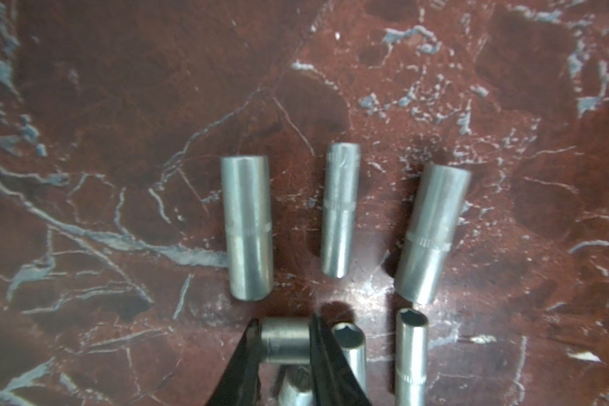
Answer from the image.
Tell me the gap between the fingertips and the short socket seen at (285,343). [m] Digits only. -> 0.006
